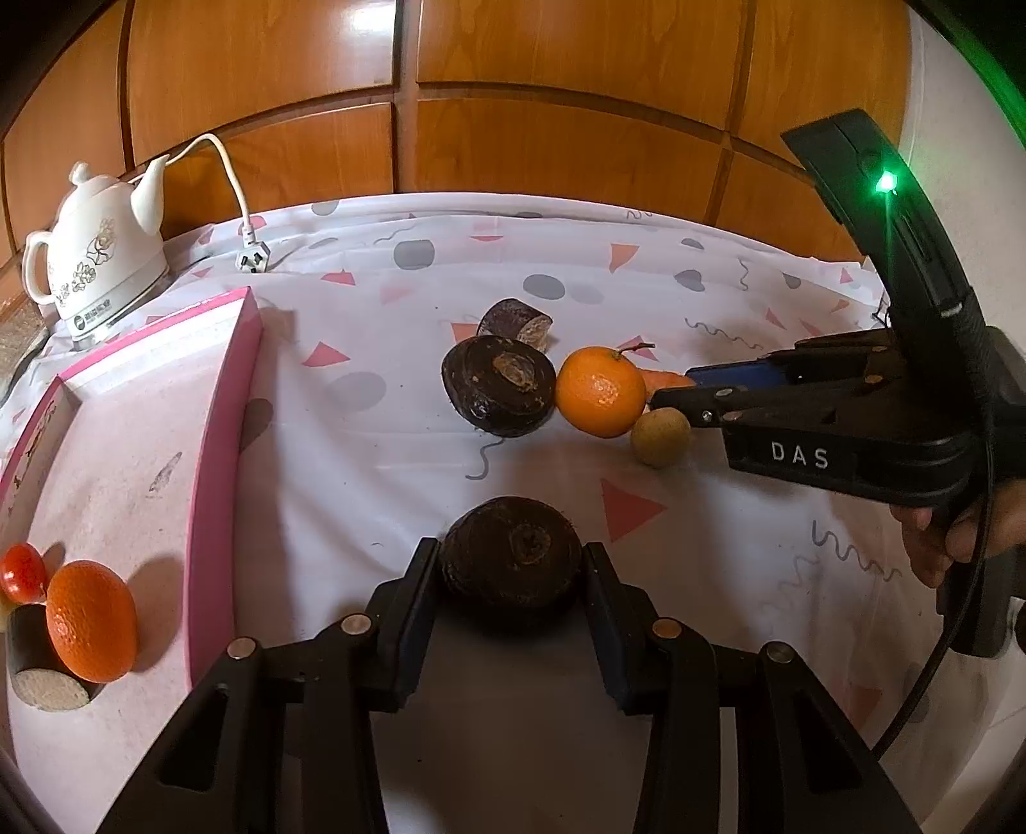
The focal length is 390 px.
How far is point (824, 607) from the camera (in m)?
0.113
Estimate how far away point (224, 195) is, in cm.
30.4
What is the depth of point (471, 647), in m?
0.103
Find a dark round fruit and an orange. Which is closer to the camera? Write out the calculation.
Dark round fruit: pixel (511, 557), depth ≈ 10.6 cm
Orange: pixel (600, 389), depth ≈ 15.5 cm
Depths: 10.6 < 15.5
Answer: dark round fruit
